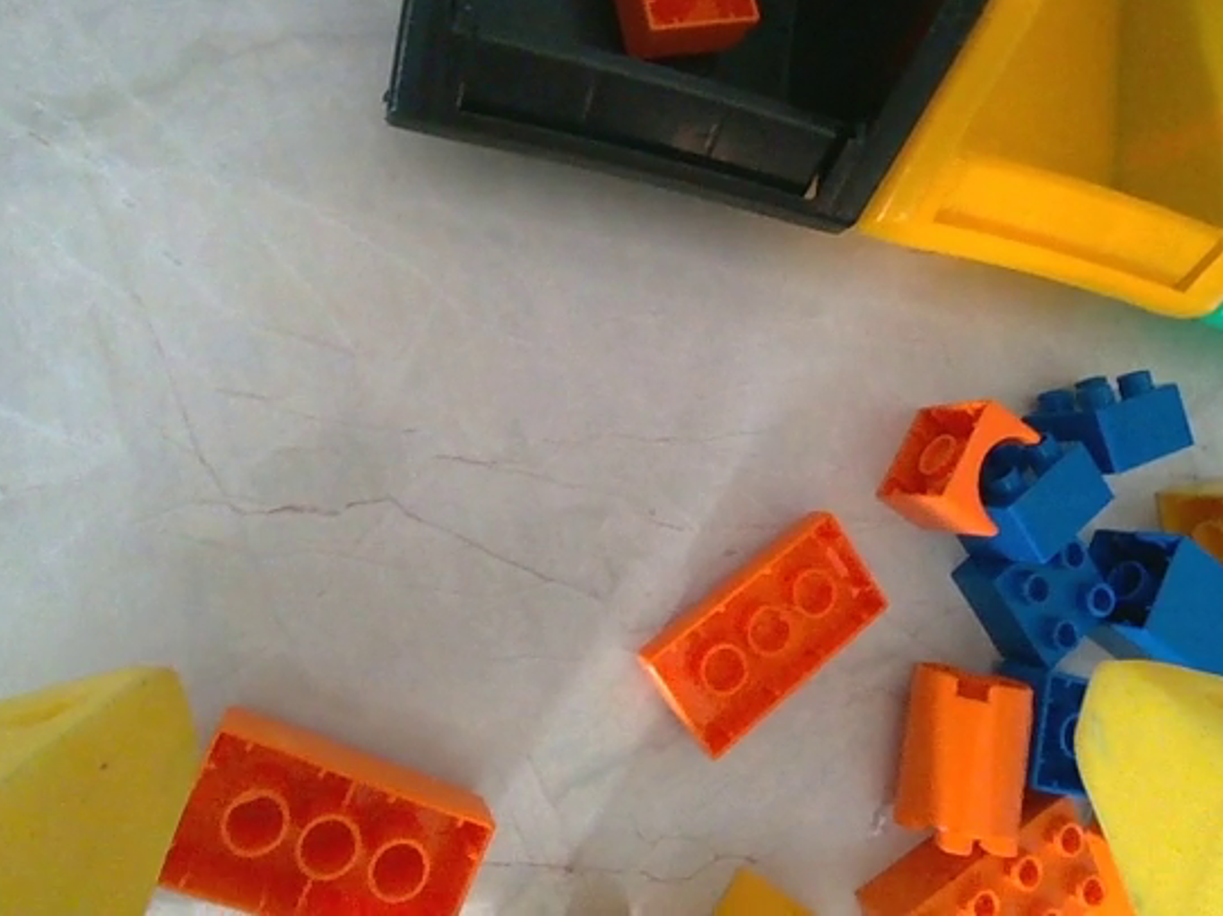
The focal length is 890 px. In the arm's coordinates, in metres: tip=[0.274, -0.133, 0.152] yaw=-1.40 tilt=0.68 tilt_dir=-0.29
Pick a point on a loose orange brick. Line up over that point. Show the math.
Loose orange brick: pixel (326, 835)
Going straight down, the gripper lands at: (444, 597)
Error right in the picture ≈ -0.026 m
Error up in the picture ≈ -0.047 m
Picture right, in the arm's axes = (cos(yaw), sin(yaw)) = (cos(-1.40), sin(-1.40)) = (0.170, -0.985)
Picture up, in the arm's axes = (-sin(yaw), cos(yaw)) = (0.985, 0.170)
Move = error right * picture right + error up * picture up = -0.026 * (0.170, -0.985) + (-0.047) * (0.985, 0.170) = (-0.051, 0.018) m
Target = tip + move = (0.274, -0.133) + (-0.051, 0.018) = (0.223, -0.115) m
Length of the move = sqrt((-0.051)^2 + 0.018^2) = 0.054 m
Already lined up (within 0.02 m)? 0.054 >= 0.02, so no
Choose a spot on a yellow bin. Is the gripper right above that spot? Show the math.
Yellow bin: pixel (1183, 35)
Going straight down, the gripper lands at: (444, 597)
Error right in the picture ≈ 0.221 m
Error up in the picture ≈ 0.167 m
Picture right, in the arm's axes = (cos(yaw), sin(yaw)) = (cos(-1.40), sin(-1.40)) = (0.170, -0.985)
Picture up, in the arm's axes = (-sin(yaw), cos(yaw)) = (0.985, 0.170)
Move = error right * picture right + error up * picture up = 0.221 * (0.170, -0.985) + 0.167 * (0.985, 0.170) = (0.202, -0.189) m
Target = tip + move = (0.274, -0.133) + (0.202, -0.189) = (0.476, -0.322) m
Length of the move = sqrt(0.202^2 + (-0.189)^2) = 0.277 m
Lined up (within 0.02 m)? 0.277 >= 0.02, so no
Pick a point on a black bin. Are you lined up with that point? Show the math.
Black bin: pixel (484, 82)
Going straight down, the gripper lands at: (444, 597)
Error right in the picture ≈ 0.001 m
Error up in the picture ≈ 0.116 m
Picture right, in the arm's axes = (cos(yaw), sin(yaw)) = (cos(-1.40), sin(-1.40)) = (0.170, -0.985)
Picture up, in the arm's axes = (-sin(yaw), cos(yaw)) = (0.985, 0.170)
Move = error right * picture right + error up * picture up = 0.001 * (0.170, -0.985) + 0.116 * (0.985, 0.170) = (0.114, 0.019) m
Target = tip + move = (0.274, -0.133) + (0.114, 0.019) = (0.388, -0.114) m
Length of the move = sqrt(0.114^2 + 0.019^2) = 0.116 m
Lined up (within 0.02 m)? 0.116 >= 0.02, so no
